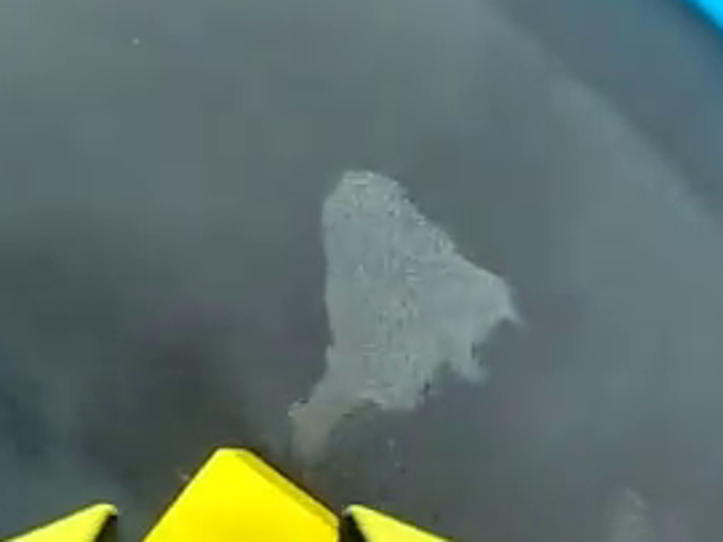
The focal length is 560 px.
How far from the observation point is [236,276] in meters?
0.14

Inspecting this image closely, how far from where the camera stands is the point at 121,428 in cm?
13.0

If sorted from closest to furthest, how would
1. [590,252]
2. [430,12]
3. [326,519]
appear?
[326,519] → [590,252] → [430,12]

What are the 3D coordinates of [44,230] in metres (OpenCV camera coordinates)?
(-0.092, -0.013, 0.145)

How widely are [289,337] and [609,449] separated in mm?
92

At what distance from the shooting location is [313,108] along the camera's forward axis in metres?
0.16

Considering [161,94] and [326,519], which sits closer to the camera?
[326,519]

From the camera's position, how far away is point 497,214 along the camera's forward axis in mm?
156

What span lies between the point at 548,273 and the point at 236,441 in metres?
0.10

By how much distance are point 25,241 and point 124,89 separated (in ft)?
0.19

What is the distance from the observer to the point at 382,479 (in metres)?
0.13

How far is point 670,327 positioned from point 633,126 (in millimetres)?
66

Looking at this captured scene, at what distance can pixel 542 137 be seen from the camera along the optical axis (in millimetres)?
165

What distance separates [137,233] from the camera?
0.15 metres

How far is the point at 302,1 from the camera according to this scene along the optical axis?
0.18 meters

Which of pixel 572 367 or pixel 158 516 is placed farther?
pixel 572 367

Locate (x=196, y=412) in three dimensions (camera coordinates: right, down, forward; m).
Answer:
(-0.041, 0.035, 0.133)

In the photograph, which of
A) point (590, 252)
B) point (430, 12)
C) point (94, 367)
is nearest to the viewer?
point (94, 367)

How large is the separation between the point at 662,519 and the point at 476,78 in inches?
5.57

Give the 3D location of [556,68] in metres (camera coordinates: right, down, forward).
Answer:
(0.069, -0.068, 0.175)

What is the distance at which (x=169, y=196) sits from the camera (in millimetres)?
151

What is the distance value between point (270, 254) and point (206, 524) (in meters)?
0.07
